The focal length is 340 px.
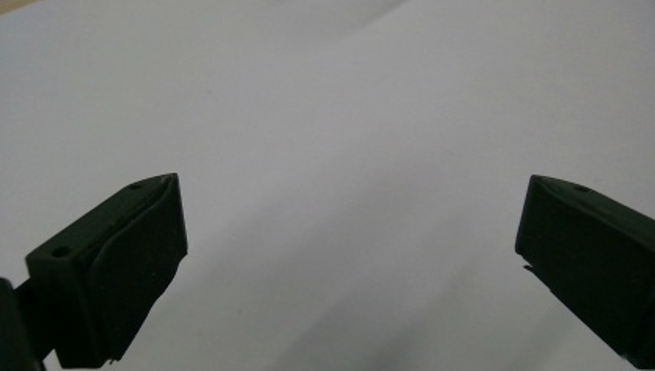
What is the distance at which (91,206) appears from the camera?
171 millimetres

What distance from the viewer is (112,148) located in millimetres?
194

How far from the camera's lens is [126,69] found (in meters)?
0.235

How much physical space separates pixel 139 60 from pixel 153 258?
0.708 feet

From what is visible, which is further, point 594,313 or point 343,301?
point 343,301

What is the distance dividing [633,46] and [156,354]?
305 millimetres

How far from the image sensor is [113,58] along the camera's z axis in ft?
0.803

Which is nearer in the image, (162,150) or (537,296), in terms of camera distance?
(537,296)

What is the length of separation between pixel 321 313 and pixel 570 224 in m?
0.092

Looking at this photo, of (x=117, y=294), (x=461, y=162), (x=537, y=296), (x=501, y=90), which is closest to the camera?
(x=117, y=294)

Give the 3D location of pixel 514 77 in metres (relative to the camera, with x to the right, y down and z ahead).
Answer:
(0.111, -0.064, 0.201)

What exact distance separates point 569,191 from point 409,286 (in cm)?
7.5

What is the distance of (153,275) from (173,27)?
0.245m

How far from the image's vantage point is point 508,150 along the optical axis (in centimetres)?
17.2

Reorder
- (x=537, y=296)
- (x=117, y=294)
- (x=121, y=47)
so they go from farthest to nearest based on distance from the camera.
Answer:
(x=121, y=47) > (x=537, y=296) > (x=117, y=294)

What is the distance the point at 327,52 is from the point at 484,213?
5.64 inches

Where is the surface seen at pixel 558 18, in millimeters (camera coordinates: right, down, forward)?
(157, -114, 230)

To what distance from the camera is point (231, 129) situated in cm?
19.4

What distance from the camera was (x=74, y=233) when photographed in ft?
0.207

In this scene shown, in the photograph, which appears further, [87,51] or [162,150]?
[87,51]

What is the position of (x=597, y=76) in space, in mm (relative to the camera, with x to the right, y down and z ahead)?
(157, -63, 196)

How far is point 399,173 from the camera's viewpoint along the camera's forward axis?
16.9 centimetres

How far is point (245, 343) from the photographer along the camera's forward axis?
5.15 inches
